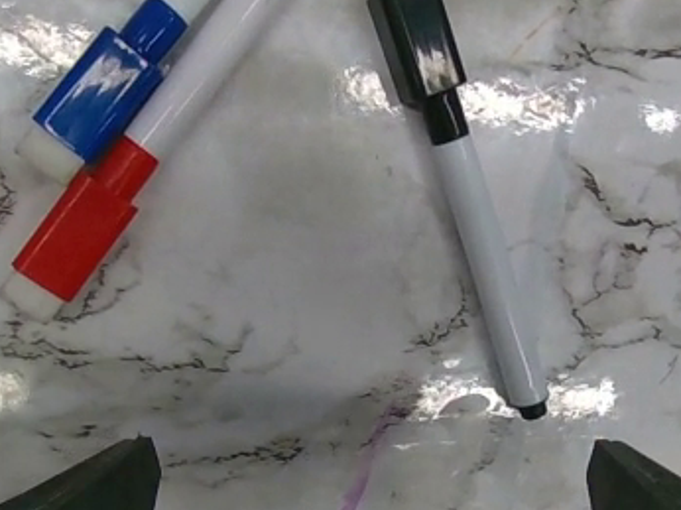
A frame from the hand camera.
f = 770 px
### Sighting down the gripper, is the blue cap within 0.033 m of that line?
No.

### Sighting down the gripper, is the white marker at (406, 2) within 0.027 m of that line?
No.

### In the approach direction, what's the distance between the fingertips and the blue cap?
0.050 m.

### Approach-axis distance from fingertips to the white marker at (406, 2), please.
0.076 m.

